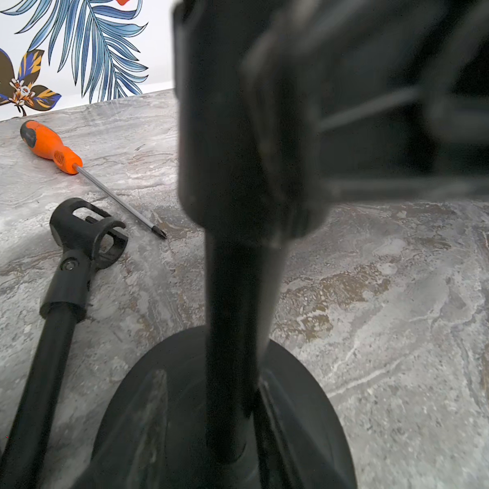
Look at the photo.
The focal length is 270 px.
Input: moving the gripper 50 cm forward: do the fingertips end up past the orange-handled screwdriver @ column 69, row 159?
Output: yep
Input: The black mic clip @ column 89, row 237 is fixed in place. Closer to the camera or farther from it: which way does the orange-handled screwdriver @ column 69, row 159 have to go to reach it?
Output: closer
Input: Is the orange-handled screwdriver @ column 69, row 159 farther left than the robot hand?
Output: yep
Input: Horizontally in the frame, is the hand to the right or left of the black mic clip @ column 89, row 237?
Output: right
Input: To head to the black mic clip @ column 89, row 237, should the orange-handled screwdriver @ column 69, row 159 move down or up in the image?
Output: down
